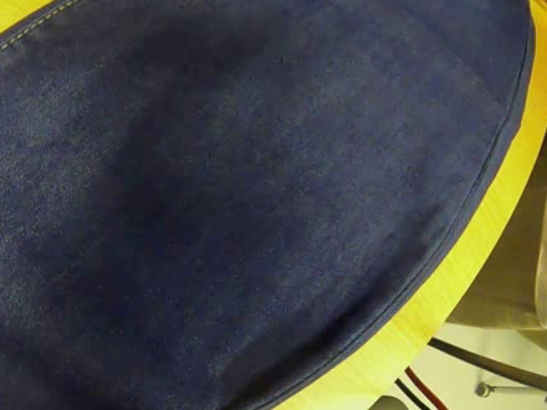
Work out how far the dark blue denim jeans seen at x=146, y=210 is from the camera's viewpoint. Report lengths in millimetres.
130
How far off is point x=346, y=215 from whoever took this picture in millimetres?
158
Give the depth of point x=167, y=56 relative to the camera. Report lengths in millimetres.
146
I'd like to know the distance between the dark blue denim jeans seen at x=146, y=210 and point x=167, y=370. Report lengths in millimetres.
64
Estimate the distance from the camera to point x=187, y=295. Report lengths in millimetres.
130
State how much farther from the camera point x=354, y=324 is than point x=167, y=370. Report lengths in millimetres.
27
